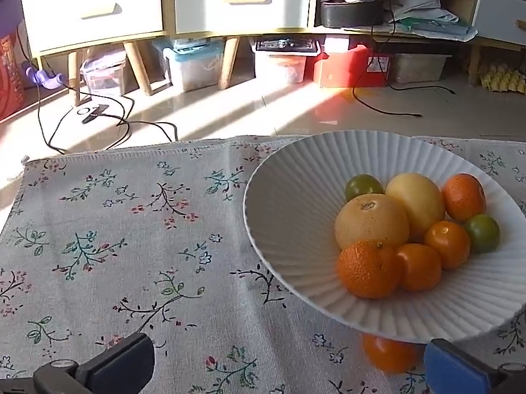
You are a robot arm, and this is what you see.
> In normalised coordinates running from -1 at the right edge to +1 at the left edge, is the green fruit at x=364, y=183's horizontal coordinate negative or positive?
negative
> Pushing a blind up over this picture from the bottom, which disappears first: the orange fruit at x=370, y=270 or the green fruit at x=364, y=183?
the orange fruit
